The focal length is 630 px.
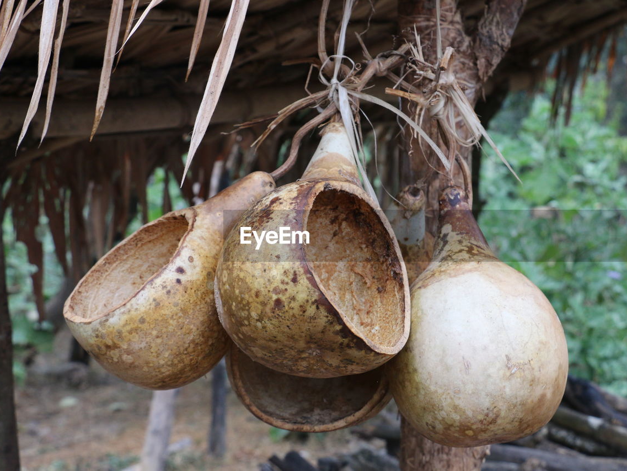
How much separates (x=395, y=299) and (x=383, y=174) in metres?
2.13

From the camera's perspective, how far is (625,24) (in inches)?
84.2

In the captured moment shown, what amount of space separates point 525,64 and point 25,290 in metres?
4.43

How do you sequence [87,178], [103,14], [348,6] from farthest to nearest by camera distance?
[87,178], [103,14], [348,6]

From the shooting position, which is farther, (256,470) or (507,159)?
(507,159)

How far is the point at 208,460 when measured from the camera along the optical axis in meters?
3.50

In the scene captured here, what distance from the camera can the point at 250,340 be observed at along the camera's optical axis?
0.79m

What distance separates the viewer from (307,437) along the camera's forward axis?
3.83 metres

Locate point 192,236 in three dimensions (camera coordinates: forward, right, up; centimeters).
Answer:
(91, -17, 0)

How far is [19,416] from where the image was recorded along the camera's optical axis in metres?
4.17

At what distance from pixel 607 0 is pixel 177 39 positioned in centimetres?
133

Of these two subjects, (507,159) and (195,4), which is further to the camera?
(507,159)

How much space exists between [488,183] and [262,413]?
4.56 meters

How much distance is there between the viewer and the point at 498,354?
79 centimetres

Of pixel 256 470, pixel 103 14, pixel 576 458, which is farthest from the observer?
pixel 256 470

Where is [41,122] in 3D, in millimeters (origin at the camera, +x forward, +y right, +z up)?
(1420, -603, 251)

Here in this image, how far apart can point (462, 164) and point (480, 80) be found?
0.74ft

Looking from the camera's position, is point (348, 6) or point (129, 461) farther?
point (129, 461)

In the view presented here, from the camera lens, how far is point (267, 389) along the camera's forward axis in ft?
3.39

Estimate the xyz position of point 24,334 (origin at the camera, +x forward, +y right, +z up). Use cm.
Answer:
(473, -213, -73)

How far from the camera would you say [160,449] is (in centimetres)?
301

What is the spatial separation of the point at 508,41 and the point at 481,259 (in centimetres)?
46

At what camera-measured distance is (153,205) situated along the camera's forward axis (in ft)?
15.9
